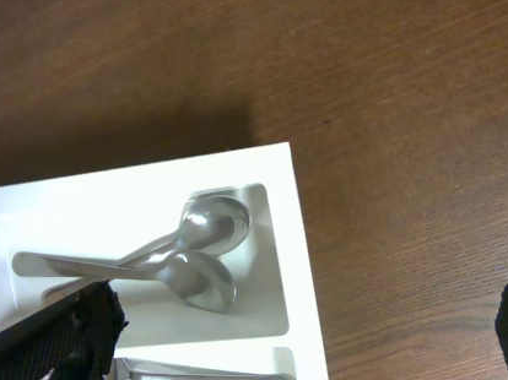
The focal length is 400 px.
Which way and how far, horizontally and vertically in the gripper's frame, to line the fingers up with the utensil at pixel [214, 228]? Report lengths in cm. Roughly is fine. 6 cm left, 9 cm down
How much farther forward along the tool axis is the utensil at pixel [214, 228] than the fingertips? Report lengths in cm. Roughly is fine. 16 cm
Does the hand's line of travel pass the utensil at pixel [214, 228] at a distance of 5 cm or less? no
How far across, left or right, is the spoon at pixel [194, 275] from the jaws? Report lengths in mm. 77 mm left
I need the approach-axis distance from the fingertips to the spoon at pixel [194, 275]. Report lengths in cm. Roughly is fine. 15 cm
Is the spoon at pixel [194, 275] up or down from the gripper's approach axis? down
